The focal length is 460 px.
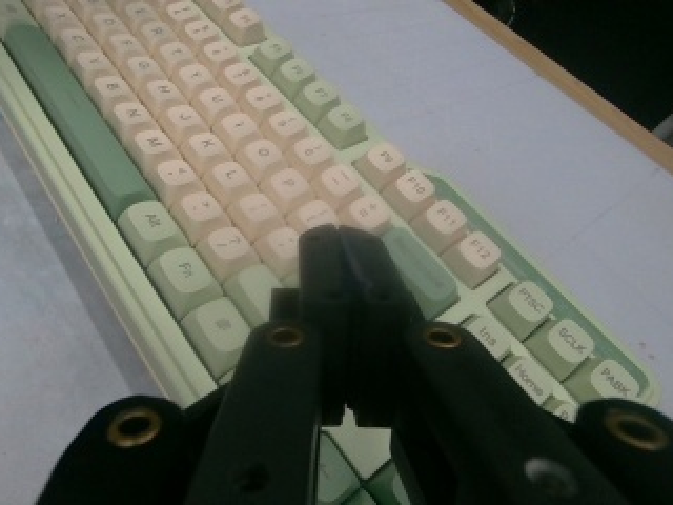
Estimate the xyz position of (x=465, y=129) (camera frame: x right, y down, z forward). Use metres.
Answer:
(0.086, -0.082, 0.313)

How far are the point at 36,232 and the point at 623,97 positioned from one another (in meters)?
1.74

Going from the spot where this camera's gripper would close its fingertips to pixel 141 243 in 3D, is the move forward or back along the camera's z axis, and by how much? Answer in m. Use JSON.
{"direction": "forward", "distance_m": 0.039}

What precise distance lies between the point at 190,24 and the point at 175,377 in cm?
18.1

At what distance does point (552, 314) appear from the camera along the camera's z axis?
18.7 cm

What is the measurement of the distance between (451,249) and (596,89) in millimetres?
1703

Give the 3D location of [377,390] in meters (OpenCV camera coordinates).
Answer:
(0.007, 0.024, 0.079)

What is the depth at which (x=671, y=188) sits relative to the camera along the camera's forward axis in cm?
35.2

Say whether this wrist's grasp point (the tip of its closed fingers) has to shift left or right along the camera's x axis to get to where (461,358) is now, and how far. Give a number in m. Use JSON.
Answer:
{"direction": "right", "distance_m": 0.018}

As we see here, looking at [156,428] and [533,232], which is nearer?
[156,428]

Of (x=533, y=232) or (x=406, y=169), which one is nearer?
(x=406, y=169)

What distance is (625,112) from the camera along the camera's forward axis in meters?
1.51

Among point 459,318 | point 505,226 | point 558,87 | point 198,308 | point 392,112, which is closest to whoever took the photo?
point 198,308

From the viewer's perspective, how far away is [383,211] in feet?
0.61

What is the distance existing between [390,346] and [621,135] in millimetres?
416

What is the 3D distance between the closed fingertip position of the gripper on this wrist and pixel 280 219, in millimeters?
70

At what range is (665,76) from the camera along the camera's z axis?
4.615 ft

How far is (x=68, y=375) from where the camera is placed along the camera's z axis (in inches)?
5.68

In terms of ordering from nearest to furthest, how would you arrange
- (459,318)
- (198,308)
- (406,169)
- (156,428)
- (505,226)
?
(156,428) → (198,308) → (459,318) → (406,169) → (505,226)

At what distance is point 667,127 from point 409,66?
55.72 inches

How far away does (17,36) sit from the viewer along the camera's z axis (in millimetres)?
192

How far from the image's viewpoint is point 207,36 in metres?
0.22

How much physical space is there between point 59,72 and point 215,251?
0.11m

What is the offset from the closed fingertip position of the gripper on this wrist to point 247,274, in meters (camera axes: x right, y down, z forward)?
(-0.030, 0.001, 0.042)

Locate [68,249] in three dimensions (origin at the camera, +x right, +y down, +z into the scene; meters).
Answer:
(-0.105, -0.001, 0.170)

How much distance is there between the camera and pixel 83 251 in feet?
0.54

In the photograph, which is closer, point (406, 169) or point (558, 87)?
point (406, 169)
